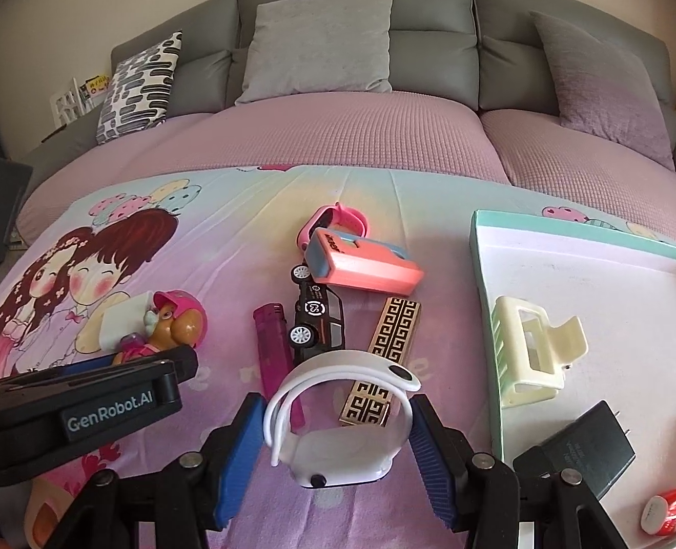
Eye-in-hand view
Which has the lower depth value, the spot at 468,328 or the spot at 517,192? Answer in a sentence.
The spot at 468,328 sits closer.

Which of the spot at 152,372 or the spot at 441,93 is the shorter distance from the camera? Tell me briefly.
Closer: the spot at 152,372

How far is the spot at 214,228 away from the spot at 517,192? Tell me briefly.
Somewhere around 306 millimeters.

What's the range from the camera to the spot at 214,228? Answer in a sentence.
The camera is 278 millimeters from the spot at 214,228.

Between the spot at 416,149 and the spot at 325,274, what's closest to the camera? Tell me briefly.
the spot at 325,274

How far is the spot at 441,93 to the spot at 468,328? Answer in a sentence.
It's about 798 millimeters.

